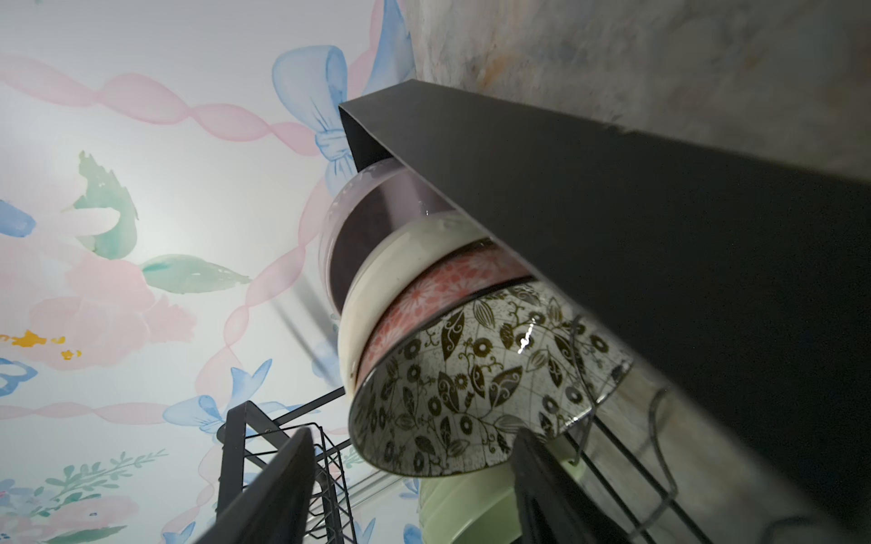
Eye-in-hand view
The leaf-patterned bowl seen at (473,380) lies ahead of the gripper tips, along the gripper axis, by 58 mm.
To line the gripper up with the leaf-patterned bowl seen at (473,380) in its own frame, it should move 29 mm right and 31 mm down.
